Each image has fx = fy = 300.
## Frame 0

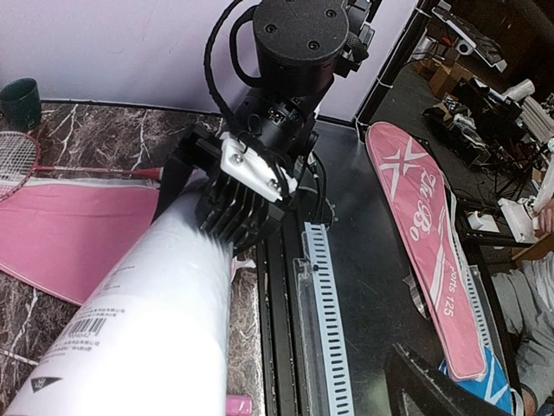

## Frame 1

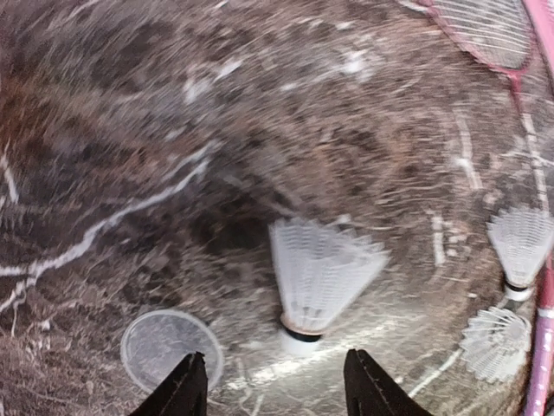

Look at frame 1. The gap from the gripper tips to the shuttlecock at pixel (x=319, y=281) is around 5.8 cm.
